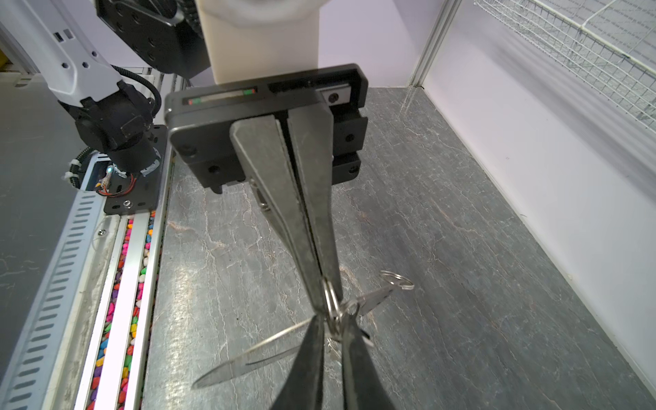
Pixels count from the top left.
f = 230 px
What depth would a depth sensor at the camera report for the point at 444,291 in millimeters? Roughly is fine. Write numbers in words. Three hundred ninety-four millimetres.
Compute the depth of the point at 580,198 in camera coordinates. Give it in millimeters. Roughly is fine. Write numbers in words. Four hundred forty-five millimetres.
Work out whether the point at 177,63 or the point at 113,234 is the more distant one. The point at 113,234.
